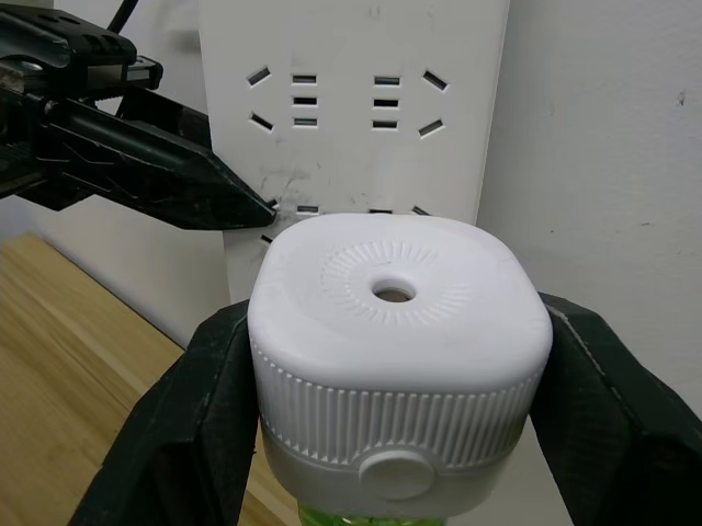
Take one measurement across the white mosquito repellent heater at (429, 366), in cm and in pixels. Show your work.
Real size ≈ 4.9 cm
Edge pixels: (254, 361), (541, 370)
Apparent size = sqrt((541 - 254)^2 + (370 - 361)^2) = 287 px
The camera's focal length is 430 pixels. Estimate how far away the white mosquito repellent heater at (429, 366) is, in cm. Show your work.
Depth = focal length * real size / apparent size = 430 * 4.9 / 287 = 7.3 cm
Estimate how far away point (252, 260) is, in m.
0.146
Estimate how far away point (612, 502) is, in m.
0.064
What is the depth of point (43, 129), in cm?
12.1
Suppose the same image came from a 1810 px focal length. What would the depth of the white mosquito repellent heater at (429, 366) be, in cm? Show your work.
Depth = focal length * real size / apparent size = 1810 * 4.9 / 287 = 30.9 cm
